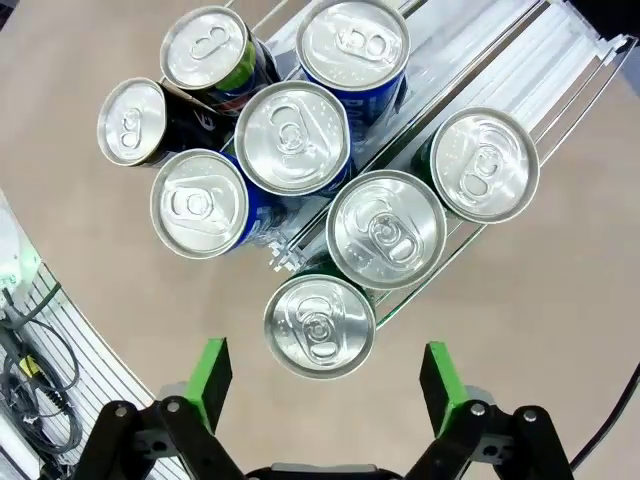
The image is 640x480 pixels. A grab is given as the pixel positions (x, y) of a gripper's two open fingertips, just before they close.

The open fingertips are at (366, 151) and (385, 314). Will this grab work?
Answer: No

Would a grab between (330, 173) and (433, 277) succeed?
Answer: No

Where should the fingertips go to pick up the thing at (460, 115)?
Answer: [[412, 116], [435, 280]]

